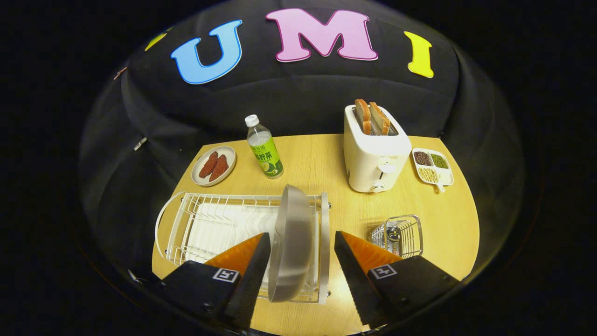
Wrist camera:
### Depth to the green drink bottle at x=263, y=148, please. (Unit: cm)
34.7

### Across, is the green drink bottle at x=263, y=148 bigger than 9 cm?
No

